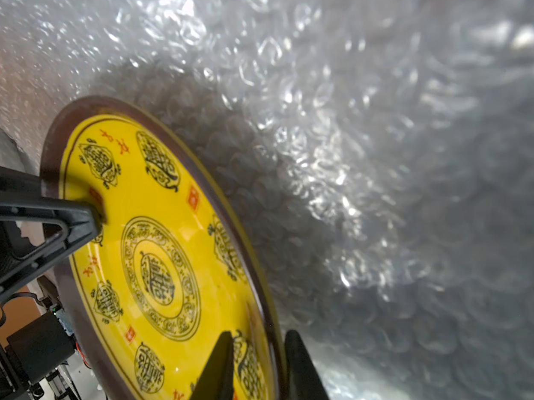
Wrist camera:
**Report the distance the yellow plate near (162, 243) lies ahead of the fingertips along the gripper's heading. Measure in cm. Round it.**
Roughly 4cm.

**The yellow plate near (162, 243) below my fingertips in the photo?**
No.

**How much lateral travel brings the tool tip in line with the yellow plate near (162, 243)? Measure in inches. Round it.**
Just about 2in to the left.

